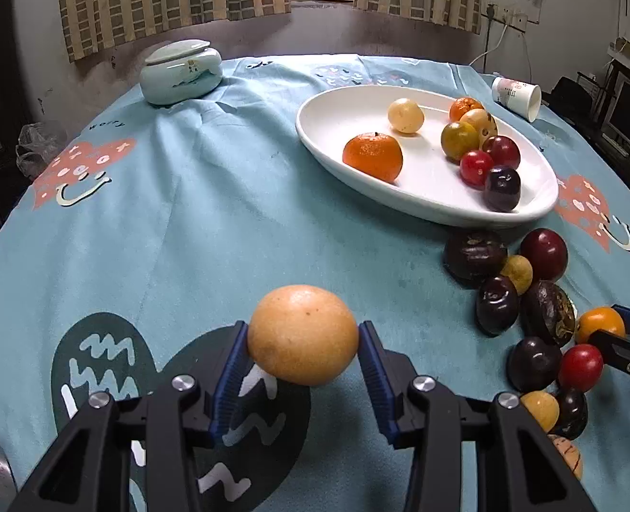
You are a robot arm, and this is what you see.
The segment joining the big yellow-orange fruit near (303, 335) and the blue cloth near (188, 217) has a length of 0.141 m.
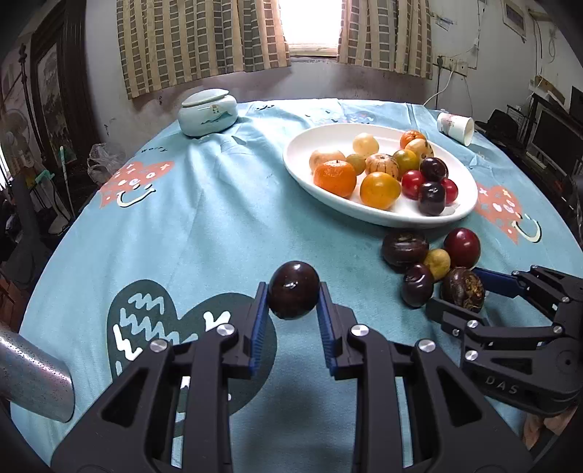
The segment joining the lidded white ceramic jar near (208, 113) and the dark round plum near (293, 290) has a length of 0.422 m.
